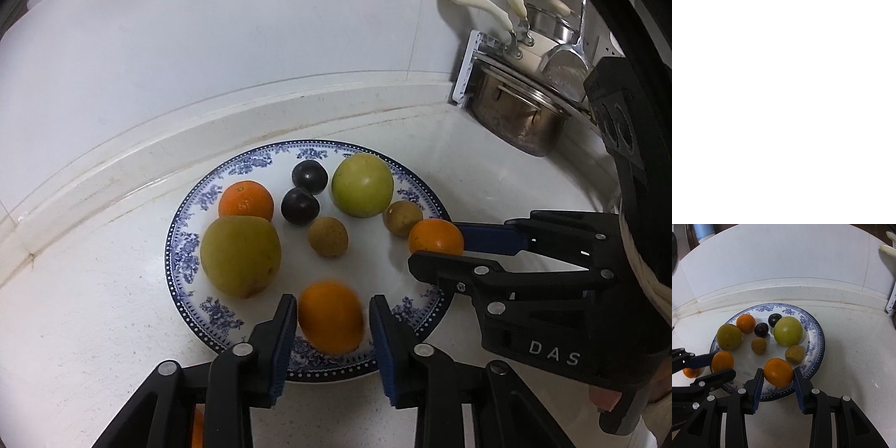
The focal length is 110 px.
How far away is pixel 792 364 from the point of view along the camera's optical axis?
151mm

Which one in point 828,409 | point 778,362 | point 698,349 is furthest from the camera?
point 698,349

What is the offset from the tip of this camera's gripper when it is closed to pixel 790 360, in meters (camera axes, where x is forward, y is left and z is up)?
(0.022, -0.015, 0.009)

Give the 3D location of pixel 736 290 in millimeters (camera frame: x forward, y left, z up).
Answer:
(274, 140, 138)

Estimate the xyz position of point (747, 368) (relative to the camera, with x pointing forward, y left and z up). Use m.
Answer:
(0.155, 0.057, -0.052)

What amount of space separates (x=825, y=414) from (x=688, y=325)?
0.46m

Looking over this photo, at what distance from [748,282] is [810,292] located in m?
0.17

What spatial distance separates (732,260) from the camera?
0.675 feet

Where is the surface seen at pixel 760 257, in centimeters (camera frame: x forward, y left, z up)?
(20.6, 5.4, 19.7)

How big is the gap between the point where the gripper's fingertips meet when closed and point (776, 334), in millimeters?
62

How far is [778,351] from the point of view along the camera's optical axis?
0.569ft

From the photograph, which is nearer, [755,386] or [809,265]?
[755,386]

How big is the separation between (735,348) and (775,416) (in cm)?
12.8

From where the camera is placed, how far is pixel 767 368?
0.10 m

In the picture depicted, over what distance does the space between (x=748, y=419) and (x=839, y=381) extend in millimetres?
141

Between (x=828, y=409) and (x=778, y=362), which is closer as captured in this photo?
(x=828, y=409)

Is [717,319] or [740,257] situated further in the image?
[717,319]

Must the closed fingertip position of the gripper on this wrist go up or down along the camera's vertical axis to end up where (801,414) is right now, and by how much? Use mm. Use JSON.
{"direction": "down", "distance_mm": 55}

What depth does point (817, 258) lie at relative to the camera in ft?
0.65

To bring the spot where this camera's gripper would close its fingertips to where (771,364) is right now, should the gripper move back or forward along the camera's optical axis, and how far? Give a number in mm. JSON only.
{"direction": "back", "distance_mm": 21}

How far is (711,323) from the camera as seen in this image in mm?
254

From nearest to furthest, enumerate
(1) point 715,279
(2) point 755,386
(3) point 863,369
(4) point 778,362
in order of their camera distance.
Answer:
(2) point 755,386 → (4) point 778,362 → (3) point 863,369 → (1) point 715,279

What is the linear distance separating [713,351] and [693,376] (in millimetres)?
70

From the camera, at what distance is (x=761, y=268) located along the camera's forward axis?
22.9cm

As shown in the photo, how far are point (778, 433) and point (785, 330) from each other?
145 millimetres

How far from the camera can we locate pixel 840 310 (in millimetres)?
245

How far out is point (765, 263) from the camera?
0.22 metres
